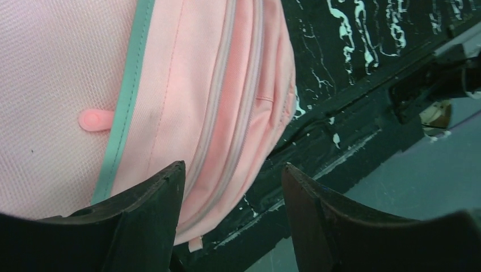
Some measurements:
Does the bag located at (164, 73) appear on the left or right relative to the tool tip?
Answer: left
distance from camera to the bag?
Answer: about 15.7 cm
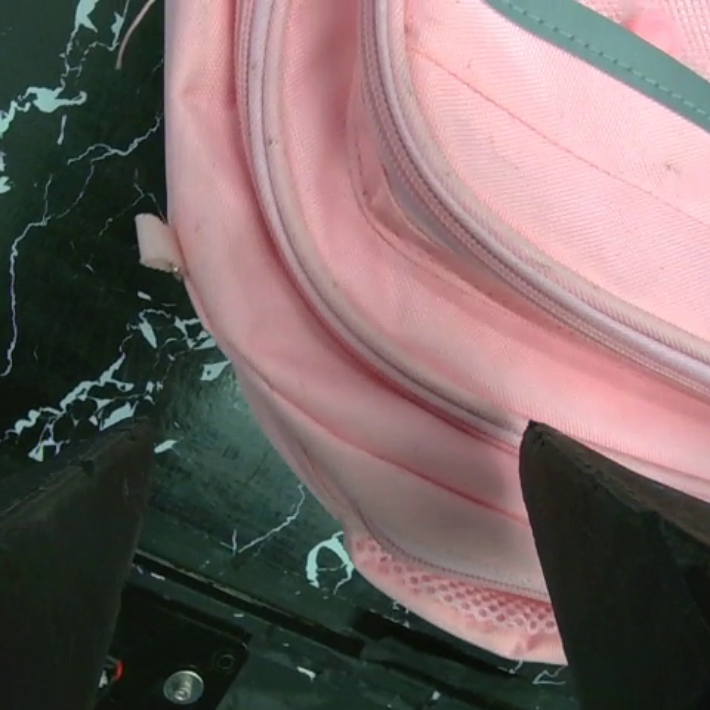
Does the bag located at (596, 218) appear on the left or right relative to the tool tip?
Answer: right
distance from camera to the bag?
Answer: about 16.1 cm
